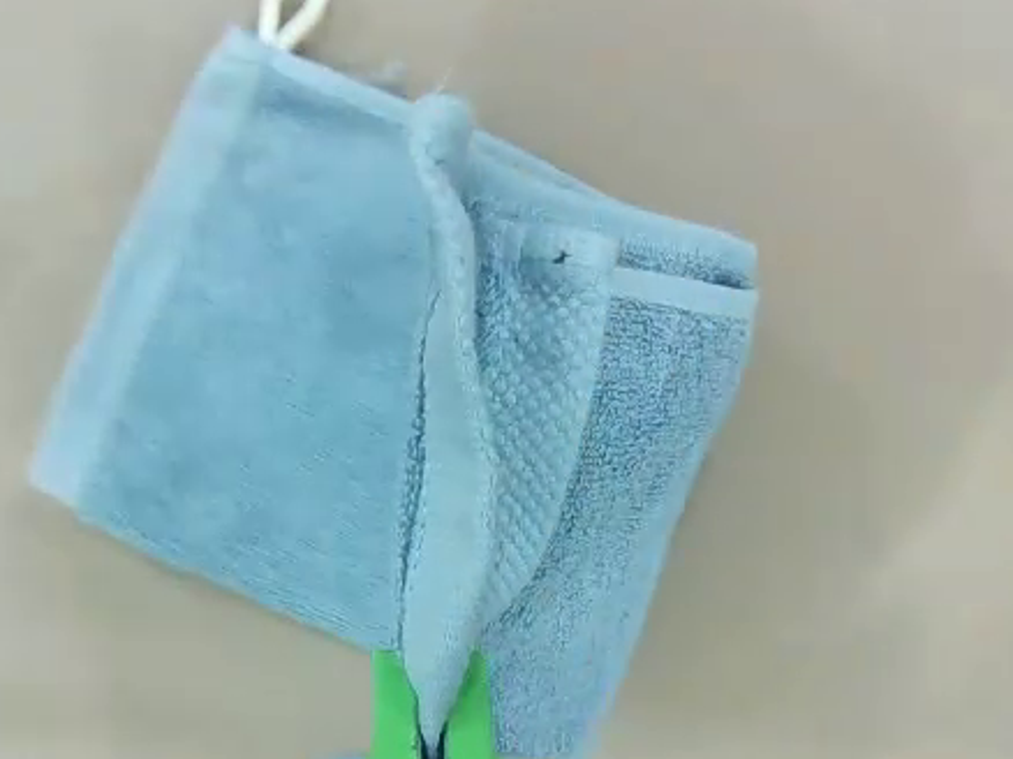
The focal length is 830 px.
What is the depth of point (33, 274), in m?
0.265
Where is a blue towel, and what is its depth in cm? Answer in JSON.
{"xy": [389, 269], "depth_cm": 25.8}
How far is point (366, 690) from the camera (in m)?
0.287
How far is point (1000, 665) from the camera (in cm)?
27.6
